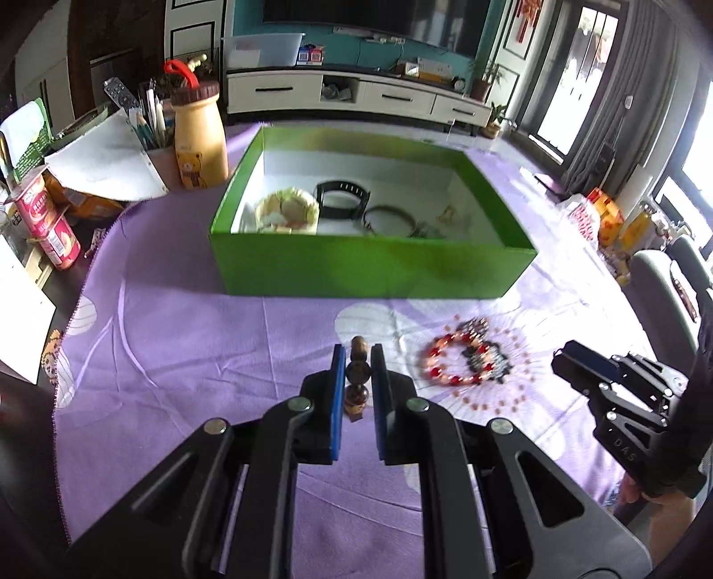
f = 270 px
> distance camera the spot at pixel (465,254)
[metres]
~0.205 m
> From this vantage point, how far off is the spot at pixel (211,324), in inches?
~7.8 in
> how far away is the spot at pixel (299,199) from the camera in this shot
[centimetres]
~25.5 cm
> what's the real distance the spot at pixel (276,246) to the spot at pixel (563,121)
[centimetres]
~317.0 cm
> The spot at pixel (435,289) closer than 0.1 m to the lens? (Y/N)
N
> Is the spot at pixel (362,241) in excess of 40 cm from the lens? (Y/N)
N
